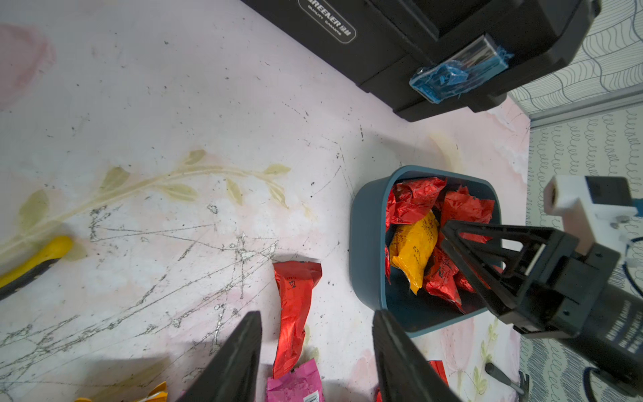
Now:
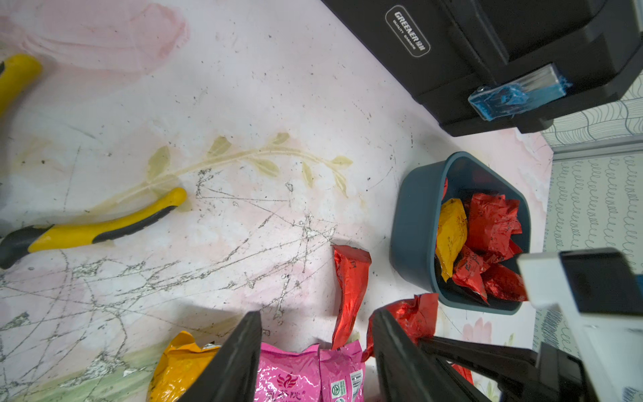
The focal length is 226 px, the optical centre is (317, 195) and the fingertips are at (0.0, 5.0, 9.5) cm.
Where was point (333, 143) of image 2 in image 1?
[263, 152]
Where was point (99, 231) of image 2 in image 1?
out of view
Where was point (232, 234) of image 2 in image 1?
[144, 274]
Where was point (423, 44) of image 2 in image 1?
[347, 28]
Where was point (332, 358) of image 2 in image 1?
[284, 384]
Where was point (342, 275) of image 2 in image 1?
[282, 296]
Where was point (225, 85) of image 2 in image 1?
[112, 107]
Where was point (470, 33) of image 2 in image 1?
[388, 11]
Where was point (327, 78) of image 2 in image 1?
[247, 81]
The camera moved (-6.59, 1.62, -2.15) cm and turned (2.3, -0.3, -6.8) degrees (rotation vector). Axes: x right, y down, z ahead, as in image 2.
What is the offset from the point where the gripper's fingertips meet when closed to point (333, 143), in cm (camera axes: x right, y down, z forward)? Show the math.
In image 1: (263, 152)
Lens distortion: small
Without the rotation = (263, 152) rotated by (-2.3, 0.3, 6.8) degrees = (270, 155)
Shift in x = 270 - 333 = -63 px
Pixels from centre = 270 - 317 = -47 px
Depth = (focal length · move right - pixels from centre · move ahead) / shift = (226 · (-6.59) - (-47) · (-2.15)) / (-63) = (-1489.34 - 101.05) / (-63) = -1590.39 / (-63) = 25.2 cm
Right of the camera ≈ 1.8 cm
Down from the camera ≈ -5.5 cm
Offset = (right, down, depth) - fingertips = (1.8, -5.5, 25.2) - (0.0, 5.0, 9.5) = (1.8, -10.5, 15.7) cm
Between the fingers? no
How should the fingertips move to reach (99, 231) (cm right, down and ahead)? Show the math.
In image 1: out of view, so can't triangulate
Depth ≈ 14.1 cm
Right of the camera = (x - centre x) · depth / focal length = (99 - 317) · 14.1 / 226 = -13.6 cm
Down from the camera = (y - centre y) · depth / focal length = (231 - 195) · 14.1 / 226 = 2.2 cm
Offset = (right, down, depth) - fingertips = (-13.6, 2.2, 14.1) - (0.0, 5.0, 9.5) = (-13.6, -2.8, 4.6) cm
Between the fingers? no
